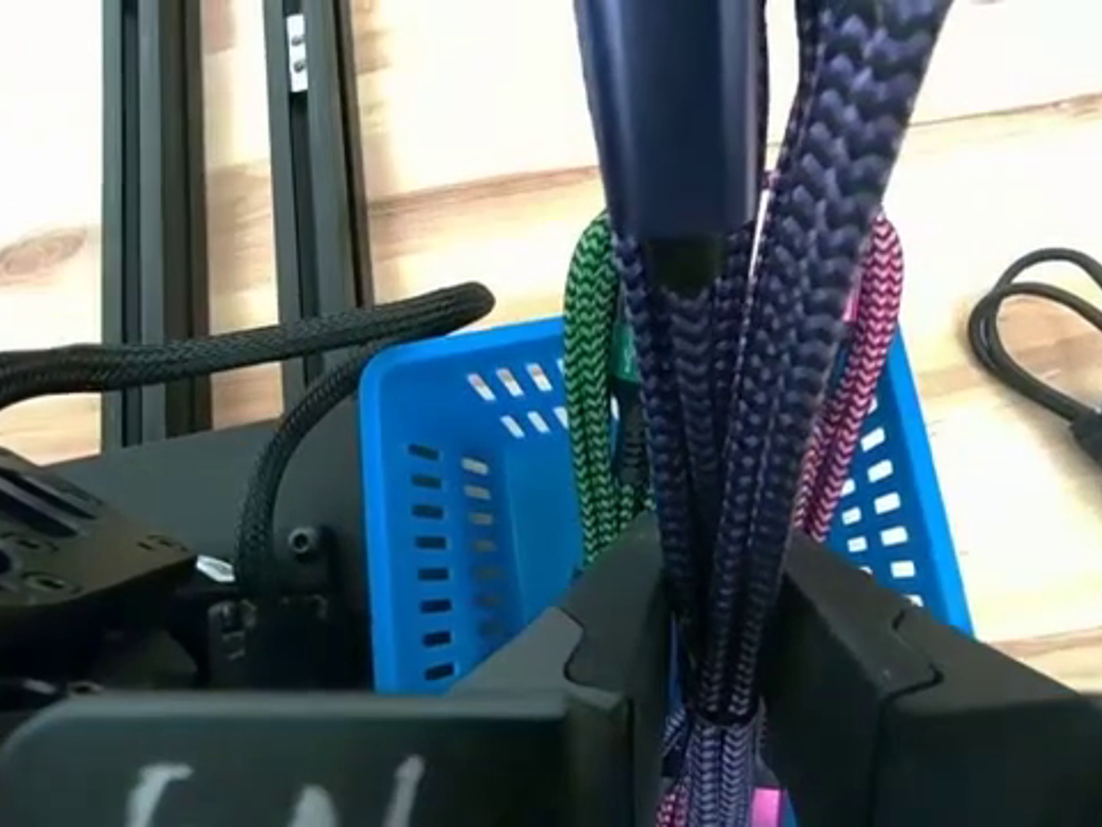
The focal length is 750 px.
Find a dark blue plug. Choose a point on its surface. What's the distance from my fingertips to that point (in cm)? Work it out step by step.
Where the fingertips would meet: pixel (713, 551), depth ≈ 11.0 cm
Dark blue plug: pixel (662, 138), depth ≈ 5.5 cm
Forward = object depth - fingertip depth = 5.5 - 11.0 = -5.5 cm
Right of the fingertips ≈ -0.9 cm
Down from the fingertips ≈ -4.0 cm
Distance = sqrt(forward^2 + right^2 + down^2) = sqrt((-5.5)^2 + (-0.9)^2 + (-4.0)^2) = 6.9 cm
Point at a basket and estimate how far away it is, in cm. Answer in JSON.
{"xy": [458, 506], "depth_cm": 19.4}
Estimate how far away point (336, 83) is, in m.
0.24
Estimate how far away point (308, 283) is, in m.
0.23
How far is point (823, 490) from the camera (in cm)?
10.5
